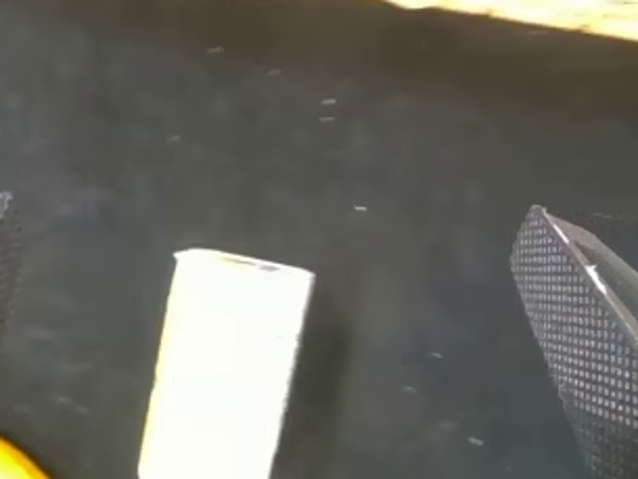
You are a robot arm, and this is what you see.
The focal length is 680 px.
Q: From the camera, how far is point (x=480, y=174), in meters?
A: 0.245
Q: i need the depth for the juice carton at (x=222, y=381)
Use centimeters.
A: 21.2
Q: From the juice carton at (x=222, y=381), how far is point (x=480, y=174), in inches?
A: 4.4
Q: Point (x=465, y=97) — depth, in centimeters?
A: 24.5
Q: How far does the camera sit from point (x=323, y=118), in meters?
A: 0.247
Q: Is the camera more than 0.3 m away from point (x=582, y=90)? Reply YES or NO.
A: NO
